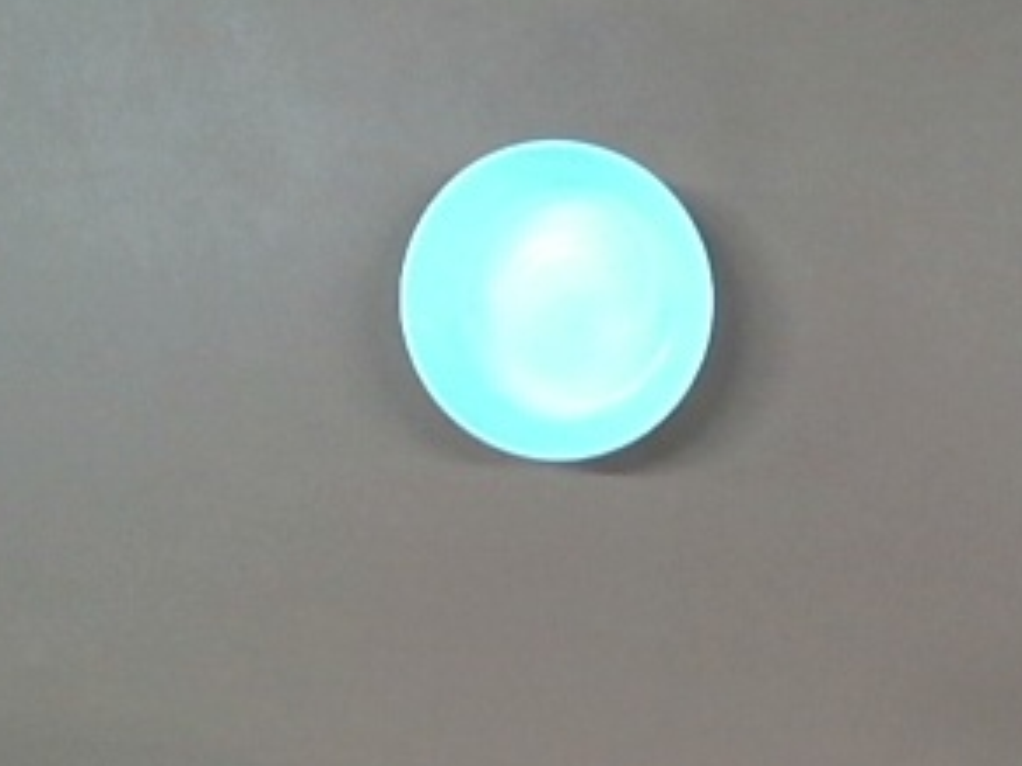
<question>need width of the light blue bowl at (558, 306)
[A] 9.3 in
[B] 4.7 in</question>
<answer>B</answer>
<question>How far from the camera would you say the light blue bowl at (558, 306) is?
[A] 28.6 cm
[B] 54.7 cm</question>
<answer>B</answer>
